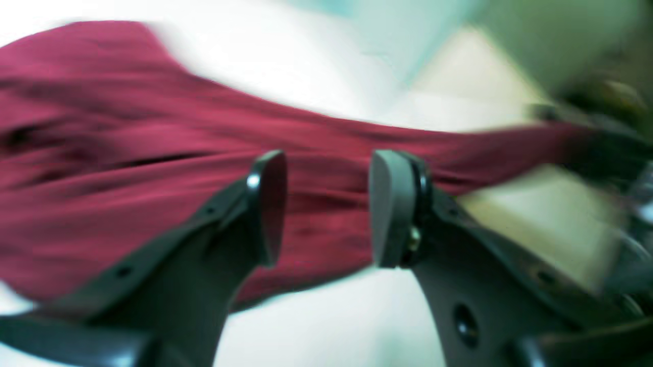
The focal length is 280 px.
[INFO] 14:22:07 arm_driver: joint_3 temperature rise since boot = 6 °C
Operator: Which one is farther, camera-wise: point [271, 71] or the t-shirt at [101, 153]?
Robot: point [271, 71]
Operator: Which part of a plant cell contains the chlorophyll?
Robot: The chloroplasts
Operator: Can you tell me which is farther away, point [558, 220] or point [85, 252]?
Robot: point [558, 220]
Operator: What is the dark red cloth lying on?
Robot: A white surface
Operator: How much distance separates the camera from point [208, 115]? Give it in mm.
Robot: 270 millimetres
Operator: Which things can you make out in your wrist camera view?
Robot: Dark red cloth, white surface, black gripper fingers
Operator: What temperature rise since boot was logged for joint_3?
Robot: 6 °C
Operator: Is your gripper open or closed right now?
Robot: Open
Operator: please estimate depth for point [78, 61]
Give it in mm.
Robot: 239 millimetres
